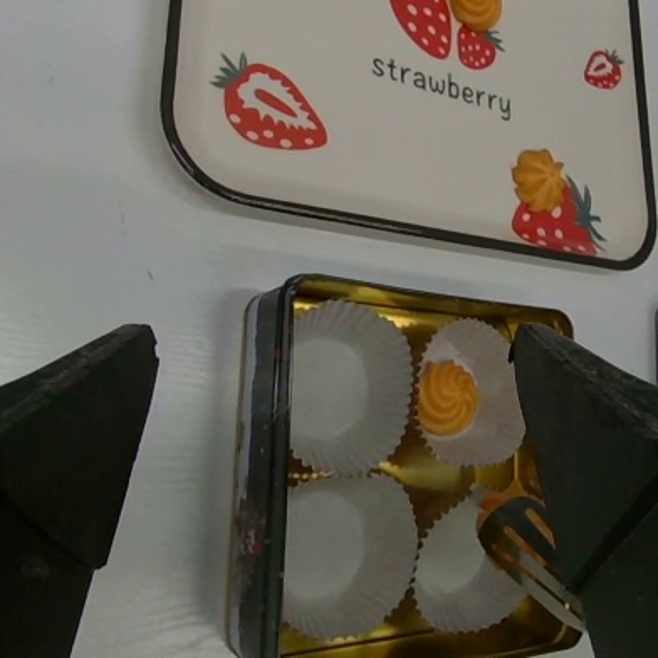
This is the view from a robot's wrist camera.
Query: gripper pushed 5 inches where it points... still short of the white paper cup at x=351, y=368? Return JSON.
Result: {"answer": false}
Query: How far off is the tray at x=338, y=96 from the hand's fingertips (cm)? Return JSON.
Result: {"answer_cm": 24.7}
